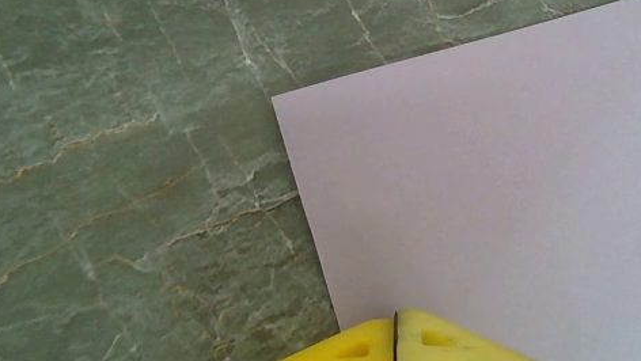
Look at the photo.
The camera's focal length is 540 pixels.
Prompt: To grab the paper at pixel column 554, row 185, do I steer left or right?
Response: Right for the paper.

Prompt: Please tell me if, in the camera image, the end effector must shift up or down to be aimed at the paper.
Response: Looks like up.

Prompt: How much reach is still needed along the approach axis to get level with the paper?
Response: Looks like 0.9 inches.

